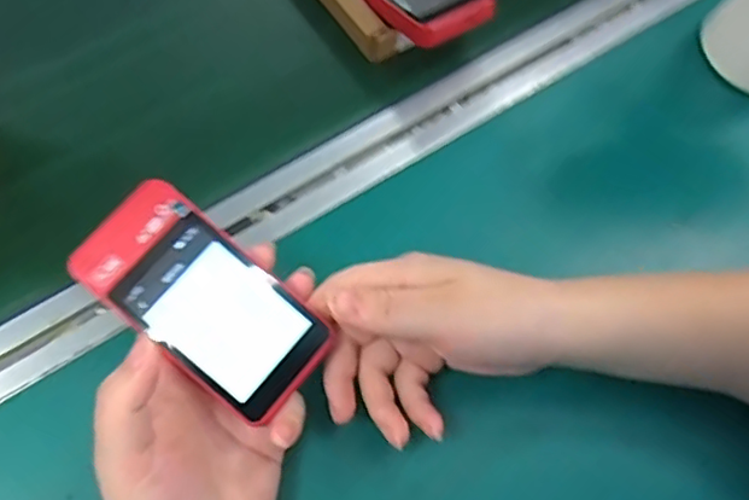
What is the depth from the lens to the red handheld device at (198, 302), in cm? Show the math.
Edge pixels: (107, 216), (301, 384)
Real span across the line of sight ~ 12.3 cm
Span in the image = sqrt((301 - 107)**2 + (384 - 216)**2) = 257 px
Focal length ~ 700 px
Depth = focal length * real span / span in the image = 700 * 12.3 / 257 = 33.5 cm
